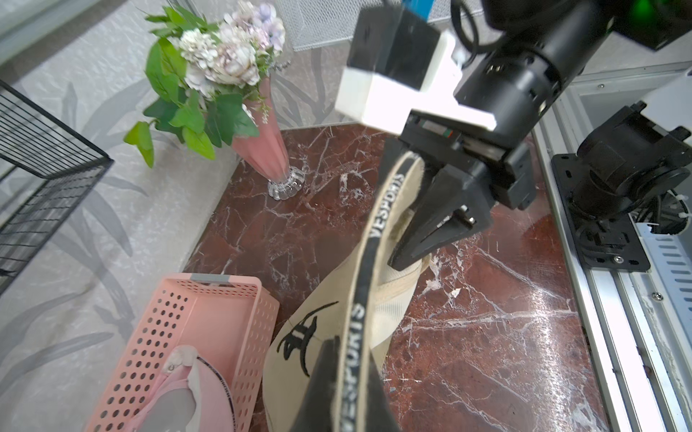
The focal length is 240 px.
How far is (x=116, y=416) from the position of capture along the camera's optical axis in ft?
1.168

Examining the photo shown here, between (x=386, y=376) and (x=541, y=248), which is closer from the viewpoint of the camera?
(x=386, y=376)

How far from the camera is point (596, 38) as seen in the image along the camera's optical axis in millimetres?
146

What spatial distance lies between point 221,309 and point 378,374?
0.467m

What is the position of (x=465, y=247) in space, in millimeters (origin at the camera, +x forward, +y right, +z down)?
(403, 200, 50)

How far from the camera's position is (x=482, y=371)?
1.035 ft

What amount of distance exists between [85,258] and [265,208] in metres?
0.312

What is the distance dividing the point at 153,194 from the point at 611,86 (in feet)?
3.173

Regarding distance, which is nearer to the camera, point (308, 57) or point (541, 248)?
point (541, 248)

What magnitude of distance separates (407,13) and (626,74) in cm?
70.7

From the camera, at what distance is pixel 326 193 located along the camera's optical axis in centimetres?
54.5

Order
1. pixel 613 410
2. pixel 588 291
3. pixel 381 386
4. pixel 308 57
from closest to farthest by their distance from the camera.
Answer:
pixel 381 386 < pixel 613 410 < pixel 588 291 < pixel 308 57

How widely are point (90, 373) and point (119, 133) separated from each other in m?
0.406

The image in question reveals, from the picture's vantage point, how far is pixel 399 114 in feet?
0.378

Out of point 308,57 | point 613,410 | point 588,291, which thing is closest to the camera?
point 613,410

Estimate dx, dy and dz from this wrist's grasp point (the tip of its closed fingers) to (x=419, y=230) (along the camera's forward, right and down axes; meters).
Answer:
(0.064, 0.049, -0.041)

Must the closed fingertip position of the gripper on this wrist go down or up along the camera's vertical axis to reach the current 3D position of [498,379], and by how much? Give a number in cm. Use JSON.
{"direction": "down", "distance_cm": 14.6}

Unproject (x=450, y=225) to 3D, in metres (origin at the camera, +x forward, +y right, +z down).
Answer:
(0.180, 0.078, 0.008)

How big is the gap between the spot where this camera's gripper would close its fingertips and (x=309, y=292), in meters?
0.353

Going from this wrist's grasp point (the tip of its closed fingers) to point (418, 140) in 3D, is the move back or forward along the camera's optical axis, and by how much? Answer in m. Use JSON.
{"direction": "forward", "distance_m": 0.076}

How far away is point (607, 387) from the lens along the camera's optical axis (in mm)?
278

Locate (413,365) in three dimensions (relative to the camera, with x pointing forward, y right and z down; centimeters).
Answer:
(33.9, 9.6, 19.7)

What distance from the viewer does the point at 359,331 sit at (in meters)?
0.072

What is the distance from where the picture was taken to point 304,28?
0.539 m

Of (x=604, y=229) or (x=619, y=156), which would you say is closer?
(x=619, y=156)

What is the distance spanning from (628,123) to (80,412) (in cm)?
87.7

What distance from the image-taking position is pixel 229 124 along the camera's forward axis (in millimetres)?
320
